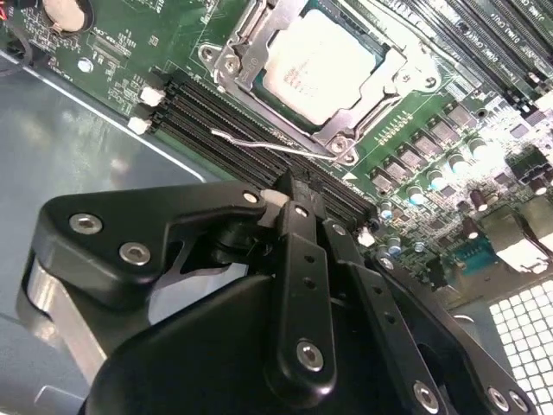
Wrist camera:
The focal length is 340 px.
**Question:** Depth estimate for point (x=333, y=51), please.
(A) 338 mm (B) 154 mm
**Answer:** (B)

**Question:** how far away is point (x=107, y=156) from the camera in this shot
(A) 49 mm (B) 25 mm (C) 99 mm (D) 200 mm
**Answer:** (D)

**Question:** Work out whether point (x=421, y=268) or point (x=88, y=93) is the more distant one.
(A) point (x=421, y=268) (B) point (x=88, y=93)
**Answer:** (A)

**Question:** Where along the depth axis is point (x=253, y=342), counting from the camera?
(A) 68 mm (B) 139 mm (C) 286 mm (D) 586 mm
**Answer:** (A)

